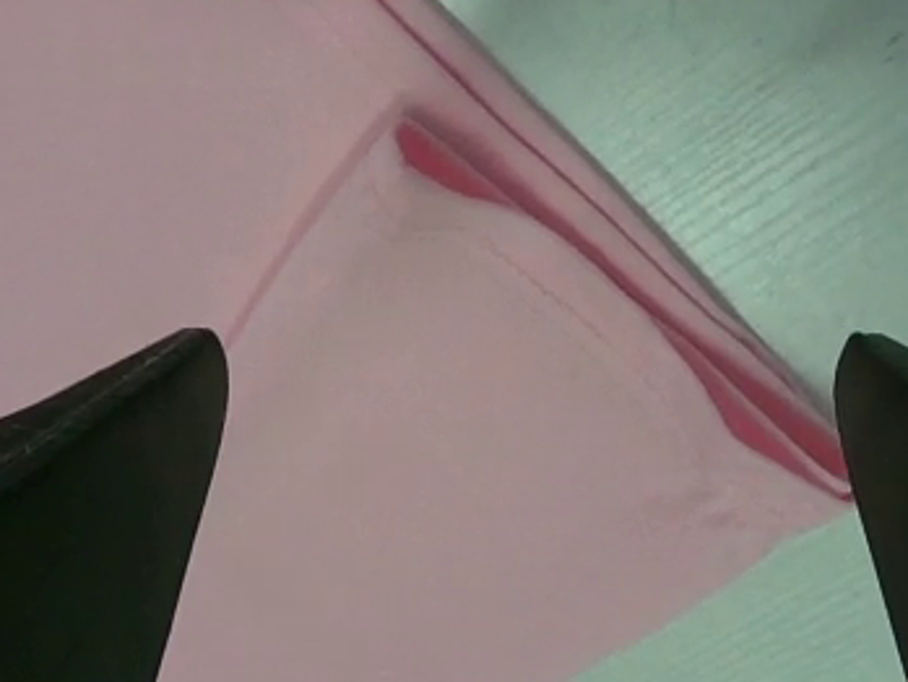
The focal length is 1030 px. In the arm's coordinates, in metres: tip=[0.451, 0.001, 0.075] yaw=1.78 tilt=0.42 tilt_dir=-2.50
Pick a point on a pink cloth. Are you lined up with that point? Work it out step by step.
Pink cloth: pixel (71, 89)
Where the gripper would land: (576, 147)
Offset right in the image ≈ -0.110 m
Offset up in the image ≈ 0.005 m
Image right, in the arm's axes = (cos(yaw), sin(yaw)) = (cos(1.78), sin(1.78)) = (-0.208, 0.978)
Image up, in the arm's axes = (-sin(yaw), cos(yaw)) = (-0.978, -0.208)
Move = offset right · image right + offset up · image up = -0.110 · (-0.208, 0.978) + 0.005 · (-0.978, -0.208) = (0.018, -0.109) m
Goal = tip + move = (0.451, 0.001) + (0.018, -0.109) = (0.469, -0.108) m
Distance to move = √(0.018² + (-0.109)²) = 0.110 m
Lined up (within 0.02 m)? 0.110 ≥ 0.02, so no
